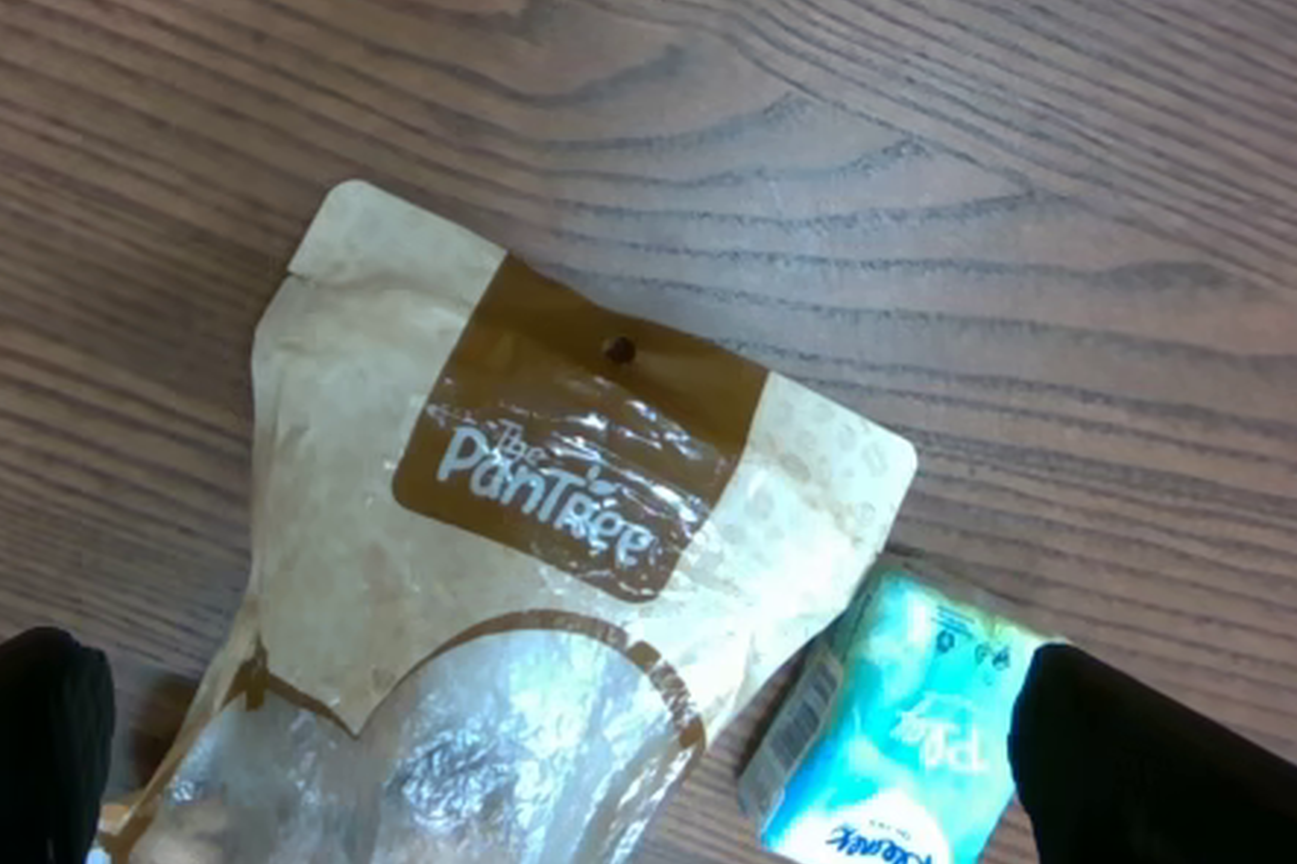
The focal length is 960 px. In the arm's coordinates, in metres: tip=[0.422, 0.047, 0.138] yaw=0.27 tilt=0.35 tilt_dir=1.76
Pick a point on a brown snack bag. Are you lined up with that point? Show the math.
Brown snack bag: pixel (572, 511)
Where the gripper would land: (534, 447)
Offset right in the image ≈ 0.008 m
Offset up in the image ≈ -0.015 m
Image right, in the arm's axes = (cos(yaw), sin(yaw)) = (cos(0.27), sin(0.27)) = (0.964, 0.267)
Image up, in the arm's axes = (-sin(yaw), cos(yaw)) = (-0.267, 0.964)
Move = offset right × image right + offset up × image up = 0.008 × (0.964, 0.267) + (-0.015) × (-0.267, 0.964) = (0.012, -0.012) m
Goal = tip + move = (0.422, 0.047) + (0.012, -0.012) = (0.434, 0.035) m
Distance to move = √(0.012² + (-0.012)²) = 0.017 m
Lined up (within 0.02 m)? 0.017 < 0.02, so yes
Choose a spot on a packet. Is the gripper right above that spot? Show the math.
Packet: pixel (879, 774)
Where the gripper would land: (534, 447)
Offset right in the image ≈ 0.081 m
Offset up in the image ≈ -0.077 m
Image right, in the arm's axes = (cos(yaw), sin(yaw)) = (cos(0.27), sin(0.27)) = (0.964, 0.267)
Image up, in the arm's axes = (-sin(yaw), cos(yaw)) = (-0.267, 0.964)
Move = offset right × image right + offset up × image up = 0.081 × (0.964, 0.267) + (-0.077) × (-0.267, 0.964) = (0.099, -0.053) m
Goal = tip + move = (0.422, 0.047) + (0.099, -0.053) = (0.521, -0.006) m
Distance to move = √(0.099² + (-0.053)²) = 0.112 m
Lined up (within 0.02 m)? 0.112 ≥ 0.02, so no
